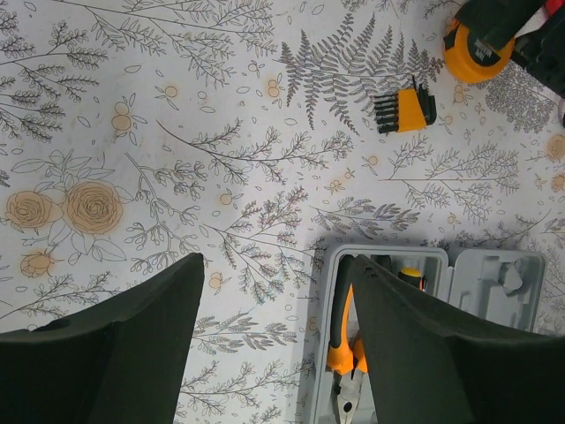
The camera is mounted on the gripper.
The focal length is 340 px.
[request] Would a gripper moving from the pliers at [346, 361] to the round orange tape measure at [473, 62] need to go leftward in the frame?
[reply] no
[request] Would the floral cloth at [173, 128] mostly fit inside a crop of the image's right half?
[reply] no
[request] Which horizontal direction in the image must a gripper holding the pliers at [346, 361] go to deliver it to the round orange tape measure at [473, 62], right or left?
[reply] right
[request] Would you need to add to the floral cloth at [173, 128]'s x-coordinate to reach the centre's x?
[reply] yes
